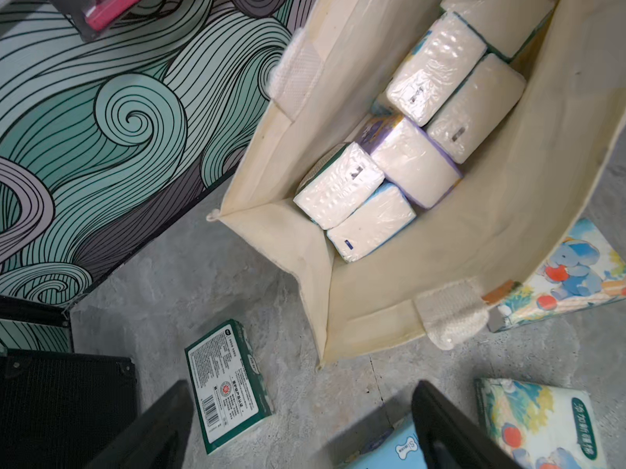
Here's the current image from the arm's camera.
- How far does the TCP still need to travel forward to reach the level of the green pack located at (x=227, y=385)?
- 18.2 cm
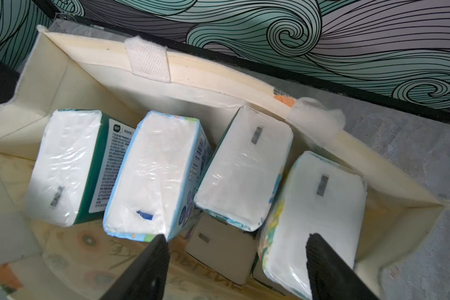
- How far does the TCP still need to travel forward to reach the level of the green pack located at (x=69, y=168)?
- 8.0 cm
